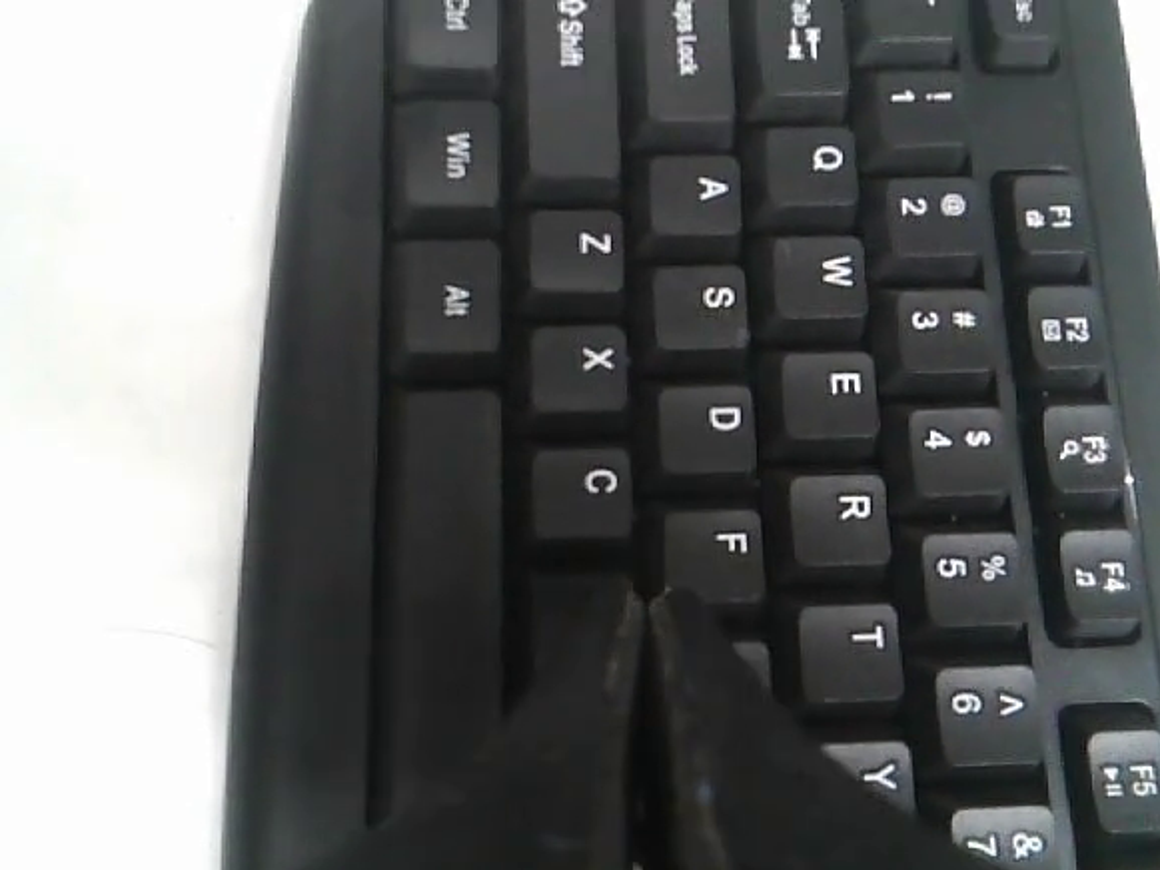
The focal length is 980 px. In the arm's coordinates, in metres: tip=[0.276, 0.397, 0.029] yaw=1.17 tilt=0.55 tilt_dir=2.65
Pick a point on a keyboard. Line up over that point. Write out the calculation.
Keyboard: at (723, 420)
Where the gripper would land: (632, 703)
Error right in the image ≈ 0.013 m
Error up in the image ≈ 0.040 m
Image right, in the arm's axes = (cos(yaw), sin(yaw)) = (cos(1.17), sin(1.17)) = (0.390, 0.921)
Image up, in the arm's axes = (-sin(yaw), cos(yaw)) = (-0.921, 0.390)
Move = error right * image right + error up * image up = 0.013 * (0.390, 0.921) + 0.040 * (-0.921, 0.390) = (-0.032, 0.028) m
Target = tip + move = (0.276, 0.397) + (-0.032, 0.028) = (0.244, 0.425) m
Length of the move = sqrt((-0.032)^2 + 0.028^2) = 0.043 m
Lined up to begin with (within 0.02 m)? 0.043 >= 0.02, so no
